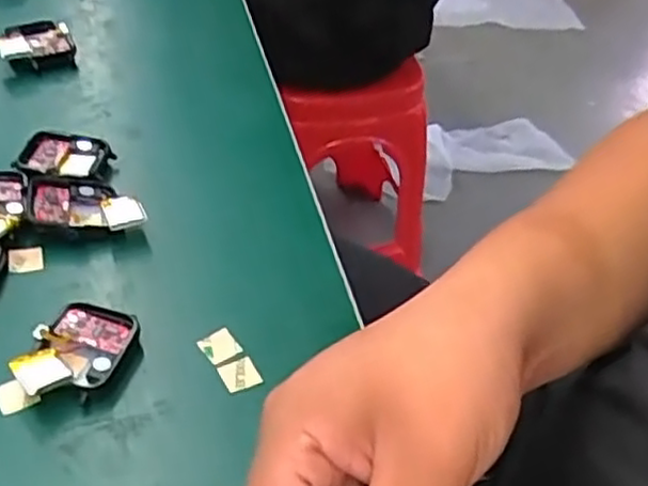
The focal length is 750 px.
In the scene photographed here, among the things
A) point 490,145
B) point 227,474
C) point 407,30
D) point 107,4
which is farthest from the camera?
point 490,145

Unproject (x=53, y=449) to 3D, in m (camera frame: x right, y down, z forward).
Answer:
(-0.106, 0.081, 0.295)

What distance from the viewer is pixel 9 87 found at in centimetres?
48.5

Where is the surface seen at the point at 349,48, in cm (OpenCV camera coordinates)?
(3.6, -26.7, 104.8)

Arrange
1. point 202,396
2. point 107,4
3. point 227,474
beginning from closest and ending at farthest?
point 227,474, point 202,396, point 107,4

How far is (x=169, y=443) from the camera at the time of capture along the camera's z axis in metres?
0.30

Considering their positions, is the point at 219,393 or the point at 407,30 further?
the point at 407,30

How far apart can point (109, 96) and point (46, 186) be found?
0.367 feet

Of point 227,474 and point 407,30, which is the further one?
point 407,30

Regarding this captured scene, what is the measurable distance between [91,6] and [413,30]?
1.955ft

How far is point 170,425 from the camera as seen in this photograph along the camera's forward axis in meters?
0.31

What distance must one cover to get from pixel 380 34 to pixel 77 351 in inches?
32.40

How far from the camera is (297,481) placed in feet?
0.75

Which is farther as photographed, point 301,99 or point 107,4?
point 301,99

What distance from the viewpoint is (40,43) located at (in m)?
0.50

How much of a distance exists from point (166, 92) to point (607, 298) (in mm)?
301

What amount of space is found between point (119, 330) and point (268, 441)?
0.12 m

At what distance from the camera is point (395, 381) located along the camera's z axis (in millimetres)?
236

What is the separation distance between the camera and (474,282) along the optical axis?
0.27 metres

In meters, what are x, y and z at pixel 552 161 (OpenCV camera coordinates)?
(0.543, -0.191, 1.774)

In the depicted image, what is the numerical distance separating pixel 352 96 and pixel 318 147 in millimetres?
91

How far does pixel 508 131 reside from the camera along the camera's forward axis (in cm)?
178.3

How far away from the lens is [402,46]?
1.08m
